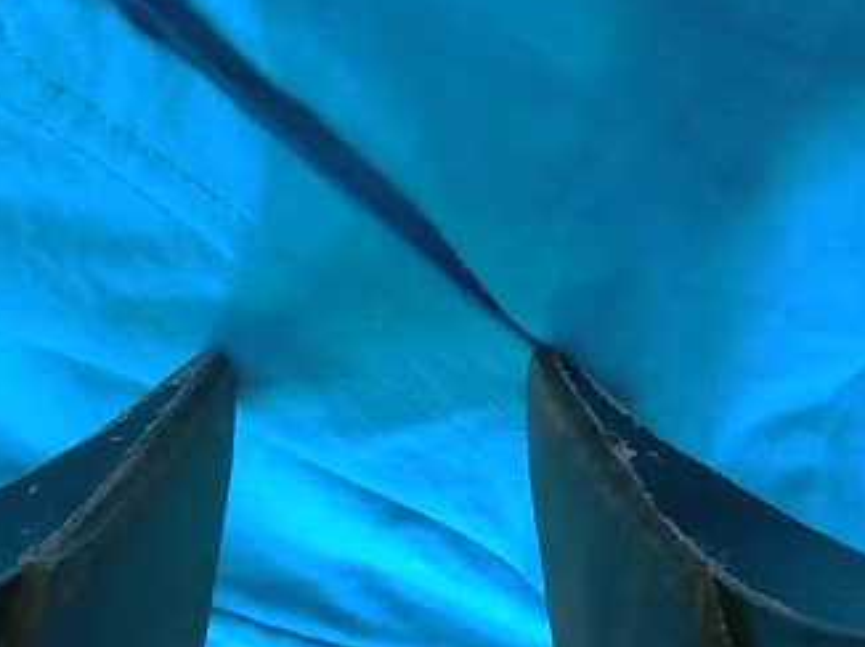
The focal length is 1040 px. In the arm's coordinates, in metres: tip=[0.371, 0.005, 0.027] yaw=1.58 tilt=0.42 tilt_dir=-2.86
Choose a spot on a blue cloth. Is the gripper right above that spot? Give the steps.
Blue cloth: at (784, 1)
Where the gripper would land: (379, 363)
Gap right in the picture ≈ 0.043 m
Gap up in the picture ≈ 0.061 m
Picture right, in the arm's axes = (cos(yaw), sin(yaw)) = (cos(1.58), sin(1.58)) = (-0.009, 1.000)
Picture up, in the arm's axes = (-sin(yaw), cos(yaw)) = (-1.000, -0.009)
Move = gap right · picture right + gap up · picture up = 0.043 · (-0.009, 1.000) + 0.061 · (-1.000, -0.009) = (-0.061, 0.042) m
Goal = tip + move = (0.371, 0.005) + (-0.061, 0.042) = (0.310, 0.047) m
Distance to move = √((-0.061)² + 0.042²) = 0.074 m
Lined up (within 0.02 m)? 0.074 ≥ 0.02, so no
